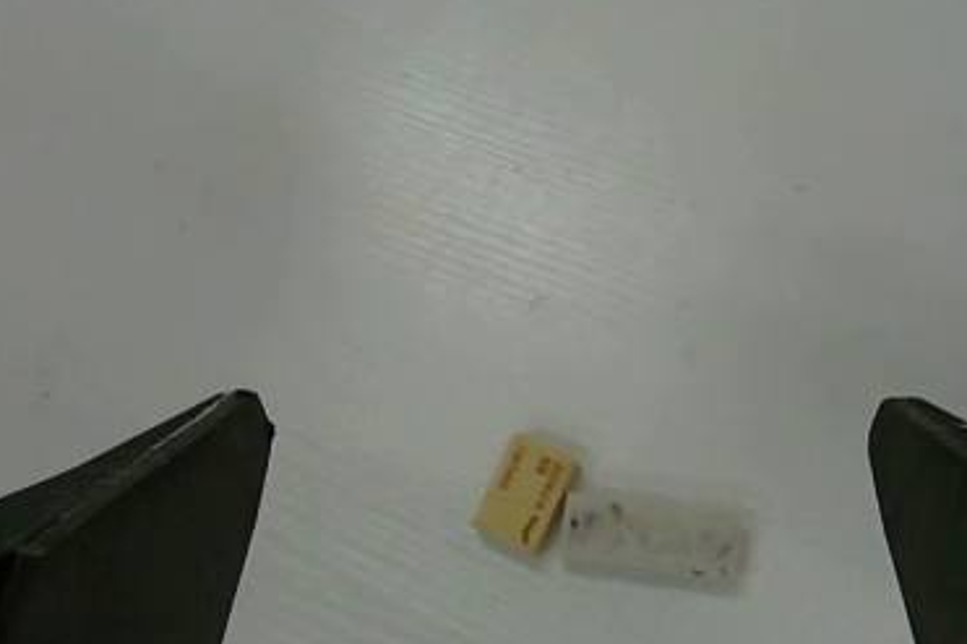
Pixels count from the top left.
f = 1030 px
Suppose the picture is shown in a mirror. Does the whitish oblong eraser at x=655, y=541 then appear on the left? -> yes
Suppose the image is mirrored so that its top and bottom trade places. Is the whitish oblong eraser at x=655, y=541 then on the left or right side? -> right
